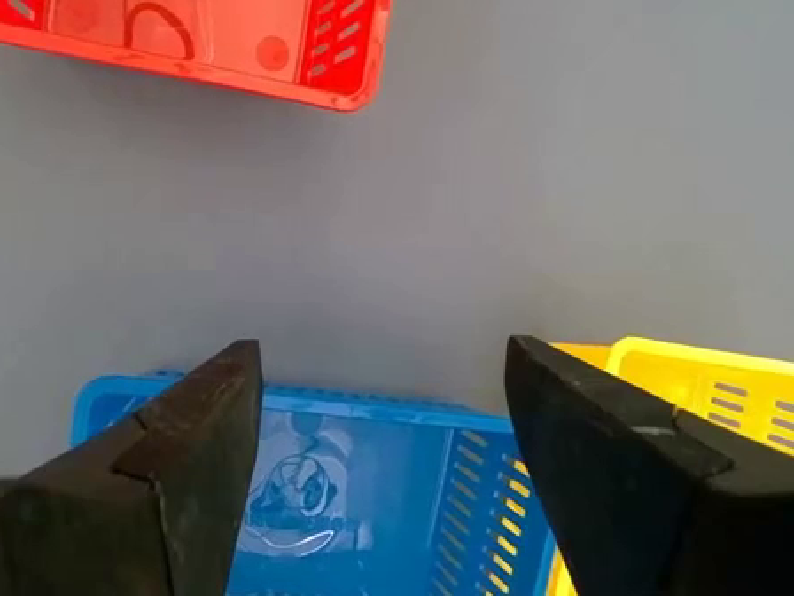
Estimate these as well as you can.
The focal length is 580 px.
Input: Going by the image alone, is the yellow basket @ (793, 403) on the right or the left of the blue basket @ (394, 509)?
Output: right
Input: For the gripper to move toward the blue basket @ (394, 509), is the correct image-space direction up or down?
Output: down
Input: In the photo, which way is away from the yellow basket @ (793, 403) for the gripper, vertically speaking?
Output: up
